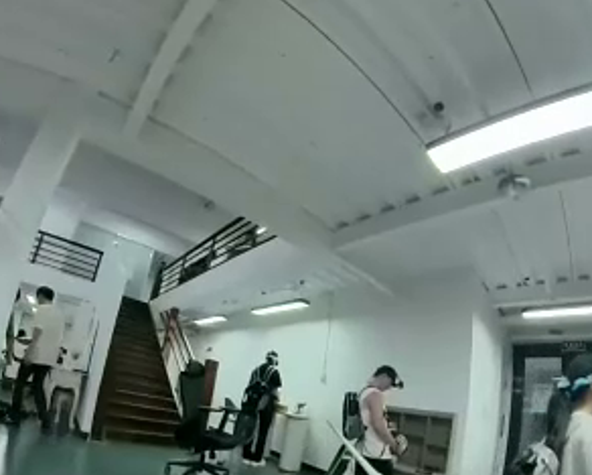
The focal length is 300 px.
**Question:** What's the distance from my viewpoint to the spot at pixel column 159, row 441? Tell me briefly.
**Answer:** The camera sees the spot at pixel column 159, row 441 at a depth of 2.87m.

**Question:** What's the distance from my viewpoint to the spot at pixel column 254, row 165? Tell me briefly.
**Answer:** The camera sees the spot at pixel column 254, row 165 at a depth of 2.41m.

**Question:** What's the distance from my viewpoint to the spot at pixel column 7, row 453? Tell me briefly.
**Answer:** The camera sees the spot at pixel column 7, row 453 at a depth of 1.26m.

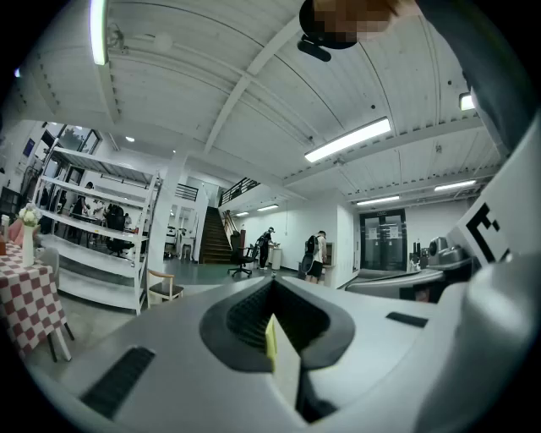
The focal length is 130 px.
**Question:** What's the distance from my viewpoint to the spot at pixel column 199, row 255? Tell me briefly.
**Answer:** The camera sees the spot at pixel column 199, row 255 at a depth of 3.40m.

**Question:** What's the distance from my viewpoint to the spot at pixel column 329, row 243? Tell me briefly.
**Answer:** The camera sees the spot at pixel column 329, row 243 at a depth of 3.09m.

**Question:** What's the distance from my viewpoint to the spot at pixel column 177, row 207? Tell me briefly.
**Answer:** The camera sees the spot at pixel column 177, row 207 at a depth of 5.41m.

